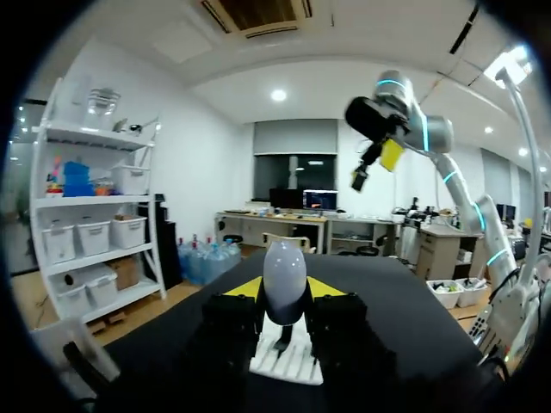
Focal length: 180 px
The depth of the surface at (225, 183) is 2.942 meters.
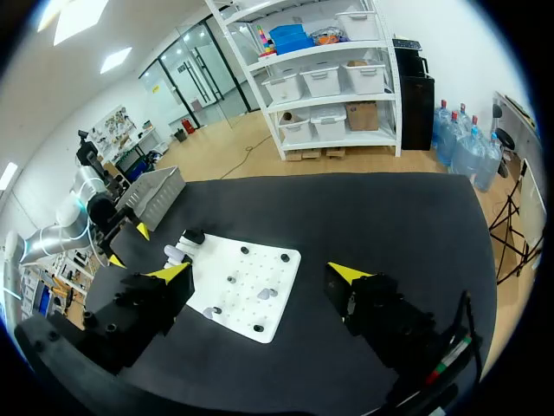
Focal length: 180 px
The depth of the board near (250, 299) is 0.260 meters.
